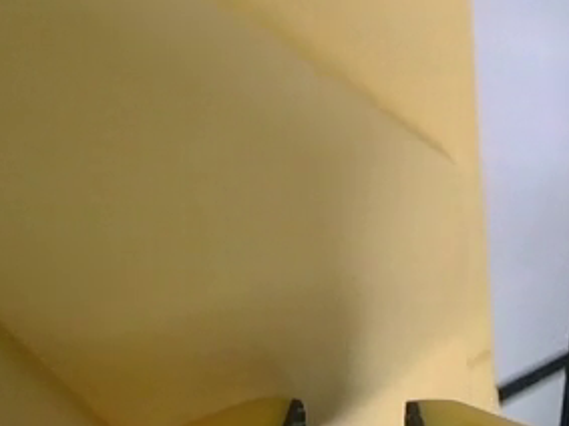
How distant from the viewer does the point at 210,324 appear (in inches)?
3.40

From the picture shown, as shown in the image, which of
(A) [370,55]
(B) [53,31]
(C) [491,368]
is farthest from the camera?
(C) [491,368]

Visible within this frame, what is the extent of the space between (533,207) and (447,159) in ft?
0.077

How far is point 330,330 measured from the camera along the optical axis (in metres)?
0.098

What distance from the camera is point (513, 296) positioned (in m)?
0.122

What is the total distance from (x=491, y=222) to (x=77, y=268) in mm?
62

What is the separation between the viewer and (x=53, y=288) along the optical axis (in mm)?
74

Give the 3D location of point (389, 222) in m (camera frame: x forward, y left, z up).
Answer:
(0.100, -0.013, -0.001)

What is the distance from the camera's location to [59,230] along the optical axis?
73 millimetres

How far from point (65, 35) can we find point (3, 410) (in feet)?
0.111

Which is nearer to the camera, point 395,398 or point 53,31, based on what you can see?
point 53,31

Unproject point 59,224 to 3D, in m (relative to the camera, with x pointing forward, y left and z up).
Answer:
(0.073, 0.020, -0.001)

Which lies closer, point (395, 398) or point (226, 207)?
point (226, 207)

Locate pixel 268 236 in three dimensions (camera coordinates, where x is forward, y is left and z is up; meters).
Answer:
(0.088, 0.002, -0.002)

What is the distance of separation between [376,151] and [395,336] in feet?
0.087

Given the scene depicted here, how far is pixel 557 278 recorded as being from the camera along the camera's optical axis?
0.423ft

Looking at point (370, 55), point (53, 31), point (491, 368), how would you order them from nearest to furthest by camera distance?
point (53, 31), point (370, 55), point (491, 368)

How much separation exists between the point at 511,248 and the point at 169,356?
58 millimetres

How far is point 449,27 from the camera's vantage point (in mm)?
97

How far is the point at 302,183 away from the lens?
0.293 ft

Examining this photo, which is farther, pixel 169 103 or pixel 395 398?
pixel 395 398

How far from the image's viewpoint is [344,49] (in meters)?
0.088
